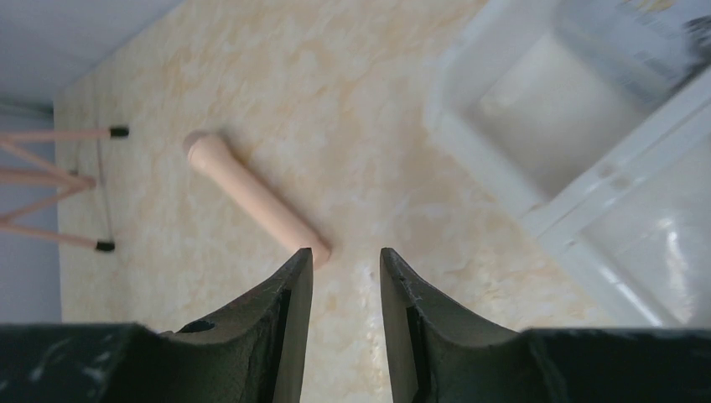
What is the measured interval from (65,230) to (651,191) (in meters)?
0.911

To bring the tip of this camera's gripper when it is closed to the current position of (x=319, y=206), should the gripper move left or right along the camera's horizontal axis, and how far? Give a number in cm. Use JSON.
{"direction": "left", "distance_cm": 3.4}

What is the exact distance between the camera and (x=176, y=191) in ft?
1.690

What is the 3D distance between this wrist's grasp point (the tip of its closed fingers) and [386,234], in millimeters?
190

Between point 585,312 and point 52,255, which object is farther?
point 52,255

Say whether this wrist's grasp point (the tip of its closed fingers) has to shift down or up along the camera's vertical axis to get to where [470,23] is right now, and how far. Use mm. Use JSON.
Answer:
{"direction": "up", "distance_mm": 130}

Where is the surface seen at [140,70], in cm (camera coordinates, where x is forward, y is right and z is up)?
(57.4, -34.4, 21.2)

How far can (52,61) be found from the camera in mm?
637

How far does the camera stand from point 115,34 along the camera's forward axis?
0.581 m

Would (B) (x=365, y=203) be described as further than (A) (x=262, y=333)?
Yes

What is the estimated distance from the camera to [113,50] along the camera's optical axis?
2.037 ft

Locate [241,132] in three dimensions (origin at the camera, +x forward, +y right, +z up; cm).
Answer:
(44.4, -14.1, 8.8)

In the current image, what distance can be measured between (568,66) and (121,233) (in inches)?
25.72

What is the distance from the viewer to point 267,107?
42.1 cm

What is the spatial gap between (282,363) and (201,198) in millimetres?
448

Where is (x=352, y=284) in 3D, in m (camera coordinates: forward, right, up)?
(0.355, -0.003, -0.078)

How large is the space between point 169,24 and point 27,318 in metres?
0.646

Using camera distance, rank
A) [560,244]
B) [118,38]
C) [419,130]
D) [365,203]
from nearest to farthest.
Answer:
[560,244] < [419,130] < [365,203] < [118,38]

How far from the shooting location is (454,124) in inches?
10.24

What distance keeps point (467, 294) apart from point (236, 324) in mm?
257

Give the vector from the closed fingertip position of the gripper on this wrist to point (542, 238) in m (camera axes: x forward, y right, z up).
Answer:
(0.077, 0.121, -0.001)

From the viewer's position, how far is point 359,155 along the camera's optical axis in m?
0.354

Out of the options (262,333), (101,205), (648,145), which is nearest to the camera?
(262,333)

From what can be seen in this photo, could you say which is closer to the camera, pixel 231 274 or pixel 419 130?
pixel 419 130

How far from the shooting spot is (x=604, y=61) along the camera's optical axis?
0.782 feet

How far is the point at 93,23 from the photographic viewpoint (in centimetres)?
54.8

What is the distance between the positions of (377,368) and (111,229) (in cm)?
52.8
